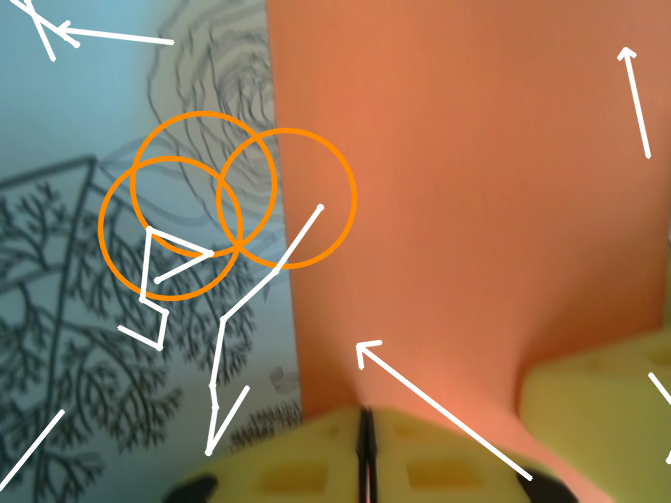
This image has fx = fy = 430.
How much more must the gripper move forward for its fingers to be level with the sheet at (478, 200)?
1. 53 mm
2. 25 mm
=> 2
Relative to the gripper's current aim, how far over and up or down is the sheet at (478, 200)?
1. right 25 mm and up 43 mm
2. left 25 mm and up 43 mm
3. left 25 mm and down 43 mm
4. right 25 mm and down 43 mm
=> 1
